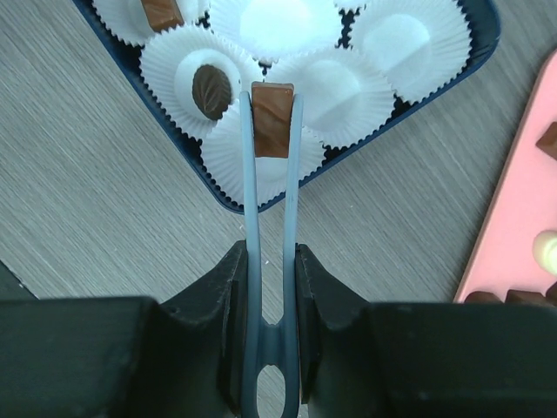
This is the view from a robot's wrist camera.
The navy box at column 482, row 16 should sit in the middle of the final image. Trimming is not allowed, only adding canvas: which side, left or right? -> right
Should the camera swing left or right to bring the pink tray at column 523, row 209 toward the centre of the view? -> right
